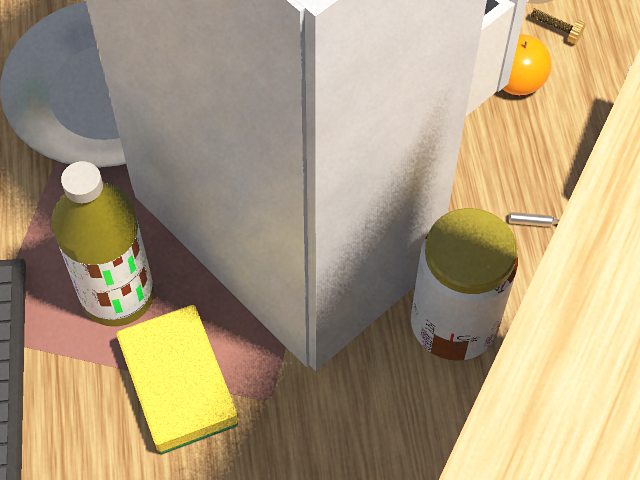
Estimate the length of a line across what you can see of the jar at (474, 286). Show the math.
Physical size ≈ 7.6 cm
Edges: (417, 272), (508, 295)
Apparent size = √((508 - 417)² + (295 - 272)²) = 94 px
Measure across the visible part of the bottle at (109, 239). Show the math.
Physical size ≈ 6.6 cm
Edges: (63, 257), (139, 229)
Apparent size = √((139 - 63)² + (257 - 229)²) = 81 px
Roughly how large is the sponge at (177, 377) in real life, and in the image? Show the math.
Physical size ≈ 11.5 cm
Edges: (156, 317), (199, 440)
Apparent size = √((199 - 156)² + (440 - 317)²) = 130 px
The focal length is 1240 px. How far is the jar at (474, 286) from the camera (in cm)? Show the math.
Depth = focal length × physical size / apparent size = 1240 × 7.6 / 94 = 100.3 cm
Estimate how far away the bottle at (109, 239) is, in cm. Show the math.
Depth = focal length × physical size / apparent size = 1240 × 6.6 / 81 = 101.0 cm
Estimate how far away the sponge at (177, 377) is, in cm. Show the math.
Depth = focal length × physical size / apparent size = 1240 × 11.5 / 130 = 109.7 cm
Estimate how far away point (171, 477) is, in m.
1.044
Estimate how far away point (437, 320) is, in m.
1.035
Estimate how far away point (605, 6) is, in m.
1.290
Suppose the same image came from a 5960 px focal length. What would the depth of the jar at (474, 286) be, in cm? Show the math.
Depth = focal length × physical size / apparent size = 5960 × 7.6 / 94 = 481.9 cm
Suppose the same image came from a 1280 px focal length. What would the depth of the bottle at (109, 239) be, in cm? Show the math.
Depth = focal length × physical size / apparent size = 1280 × 6.6 / 81 = 104.3 cm
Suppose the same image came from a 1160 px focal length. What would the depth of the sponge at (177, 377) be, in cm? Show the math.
Depth = focal length × physical size / apparent size = 1160 × 11.5 / 130 = 102.6 cm
